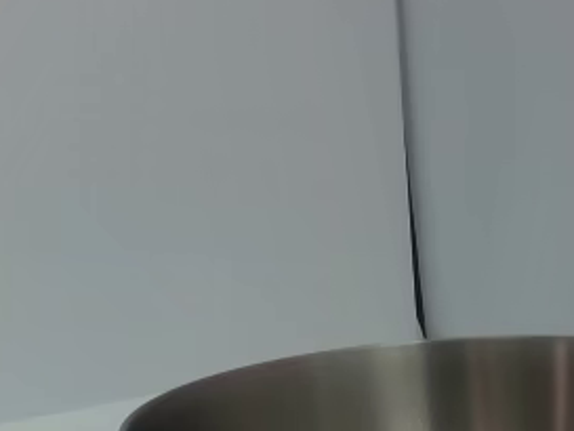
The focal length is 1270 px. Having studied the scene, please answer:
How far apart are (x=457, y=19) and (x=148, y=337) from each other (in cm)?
32.8

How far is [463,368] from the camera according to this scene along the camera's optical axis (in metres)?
0.529

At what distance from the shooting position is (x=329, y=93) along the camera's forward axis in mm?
995

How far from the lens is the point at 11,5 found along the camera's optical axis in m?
0.869

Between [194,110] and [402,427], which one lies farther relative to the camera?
[194,110]

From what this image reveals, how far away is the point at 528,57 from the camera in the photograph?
2.962 feet

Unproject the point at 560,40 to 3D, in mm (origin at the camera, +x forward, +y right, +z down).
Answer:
(872, 181, -115)

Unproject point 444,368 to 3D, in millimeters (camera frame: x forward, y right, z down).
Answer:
(531, 65, 64)

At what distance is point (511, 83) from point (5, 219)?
0.369 meters

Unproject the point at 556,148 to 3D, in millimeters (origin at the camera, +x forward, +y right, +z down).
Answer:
(890, 183, -45)

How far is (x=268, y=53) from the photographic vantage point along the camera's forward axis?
0.966m

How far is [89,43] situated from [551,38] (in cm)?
31.6

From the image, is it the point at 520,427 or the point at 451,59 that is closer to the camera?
the point at 520,427

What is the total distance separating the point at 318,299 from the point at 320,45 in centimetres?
19.6

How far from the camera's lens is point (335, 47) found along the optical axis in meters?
0.995

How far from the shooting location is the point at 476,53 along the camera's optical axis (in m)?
0.950

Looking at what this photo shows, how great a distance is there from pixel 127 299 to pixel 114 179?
0.088 m

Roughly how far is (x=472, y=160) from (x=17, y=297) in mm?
354

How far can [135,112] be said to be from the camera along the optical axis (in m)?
0.916

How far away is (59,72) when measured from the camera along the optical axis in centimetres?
88.7

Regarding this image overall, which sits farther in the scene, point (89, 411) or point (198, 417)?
point (89, 411)
